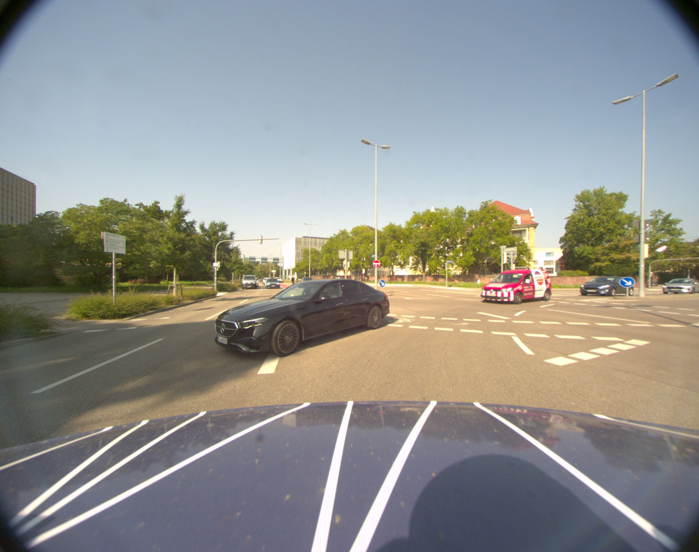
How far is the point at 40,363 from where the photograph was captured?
5022mm

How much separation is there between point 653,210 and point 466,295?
61.8m

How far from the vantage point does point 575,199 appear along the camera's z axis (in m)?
60.5

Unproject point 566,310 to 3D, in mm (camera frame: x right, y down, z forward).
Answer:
(9124, 1365, 10406)

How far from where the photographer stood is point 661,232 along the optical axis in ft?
158

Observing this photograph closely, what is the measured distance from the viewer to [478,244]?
51166 mm

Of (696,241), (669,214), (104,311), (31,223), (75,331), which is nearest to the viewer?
(75,331)

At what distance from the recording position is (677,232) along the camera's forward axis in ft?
151

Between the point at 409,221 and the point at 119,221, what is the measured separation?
55003 millimetres

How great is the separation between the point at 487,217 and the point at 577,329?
54.5 m

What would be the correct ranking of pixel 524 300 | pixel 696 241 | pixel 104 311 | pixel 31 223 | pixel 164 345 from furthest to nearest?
pixel 696 241 → pixel 31 223 → pixel 524 300 → pixel 104 311 → pixel 164 345

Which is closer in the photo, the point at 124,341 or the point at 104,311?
the point at 124,341

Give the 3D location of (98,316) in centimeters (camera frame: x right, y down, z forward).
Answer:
(-941, 142, 914)

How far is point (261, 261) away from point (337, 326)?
69.8 metres

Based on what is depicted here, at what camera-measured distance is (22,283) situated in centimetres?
2277

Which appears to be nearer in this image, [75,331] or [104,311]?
[75,331]

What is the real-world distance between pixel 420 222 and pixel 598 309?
5382 cm

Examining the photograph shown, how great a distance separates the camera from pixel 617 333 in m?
6.70

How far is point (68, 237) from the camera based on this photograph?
58.9 feet

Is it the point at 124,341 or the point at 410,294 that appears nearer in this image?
the point at 124,341

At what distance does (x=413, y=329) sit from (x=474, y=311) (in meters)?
4.83

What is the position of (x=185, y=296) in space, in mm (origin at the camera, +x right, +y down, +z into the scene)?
(-10873, 1203, 16176)

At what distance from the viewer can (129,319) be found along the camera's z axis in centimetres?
1012
